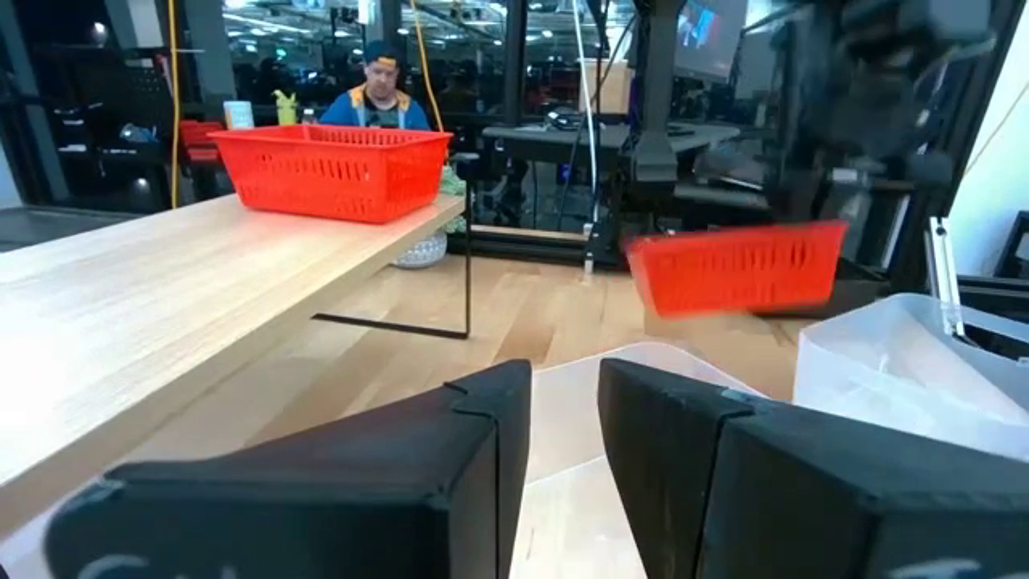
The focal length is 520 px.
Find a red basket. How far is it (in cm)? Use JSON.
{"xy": [351, 174], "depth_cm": 37.4}
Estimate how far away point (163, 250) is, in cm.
30.1
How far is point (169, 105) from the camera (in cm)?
203.8
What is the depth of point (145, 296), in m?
0.236
